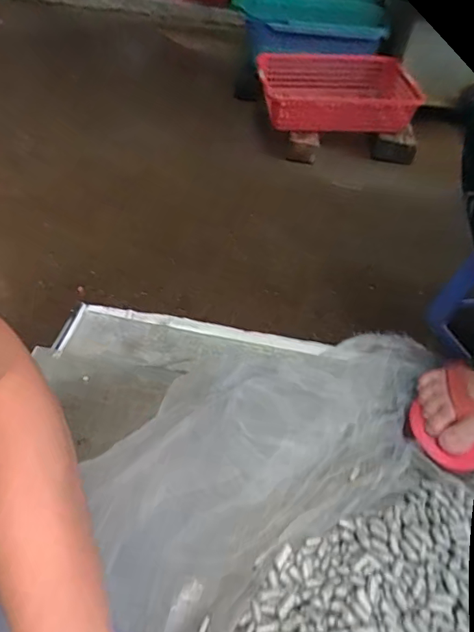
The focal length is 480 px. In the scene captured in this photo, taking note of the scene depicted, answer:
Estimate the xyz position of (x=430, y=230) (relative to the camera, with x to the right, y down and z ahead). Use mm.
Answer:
(432, -190, 1061)

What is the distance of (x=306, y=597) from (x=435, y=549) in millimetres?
121

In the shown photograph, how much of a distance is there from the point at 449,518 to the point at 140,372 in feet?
1.179

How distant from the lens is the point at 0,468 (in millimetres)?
263

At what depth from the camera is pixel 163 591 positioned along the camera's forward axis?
1.293ft

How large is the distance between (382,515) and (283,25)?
1.464 meters

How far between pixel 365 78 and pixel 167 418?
1.274 meters

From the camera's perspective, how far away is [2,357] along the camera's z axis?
279 millimetres

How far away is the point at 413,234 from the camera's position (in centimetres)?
105.3

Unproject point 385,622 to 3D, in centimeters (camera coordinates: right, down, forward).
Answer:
(11.5, 23.7, 36.9)

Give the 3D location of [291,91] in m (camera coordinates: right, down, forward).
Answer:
(0.167, -0.692, 1.471)

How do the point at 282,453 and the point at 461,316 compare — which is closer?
the point at 282,453

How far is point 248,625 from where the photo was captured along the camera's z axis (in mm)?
383

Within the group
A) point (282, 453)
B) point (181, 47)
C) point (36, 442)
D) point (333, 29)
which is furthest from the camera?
point (181, 47)

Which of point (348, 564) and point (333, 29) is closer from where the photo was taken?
point (348, 564)

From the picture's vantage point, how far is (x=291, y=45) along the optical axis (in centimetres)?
151.7

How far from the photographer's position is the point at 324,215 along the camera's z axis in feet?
3.649

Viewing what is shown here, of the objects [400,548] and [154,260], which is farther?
[154,260]

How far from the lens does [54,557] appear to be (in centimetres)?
25.0

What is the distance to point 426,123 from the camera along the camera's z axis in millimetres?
1383

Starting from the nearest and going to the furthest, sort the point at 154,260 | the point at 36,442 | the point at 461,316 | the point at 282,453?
the point at 36,442
the point at 282,453
the point at 461,316
the point at 154,260

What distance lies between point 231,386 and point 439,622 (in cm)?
27.7

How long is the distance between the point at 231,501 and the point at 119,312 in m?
0.310
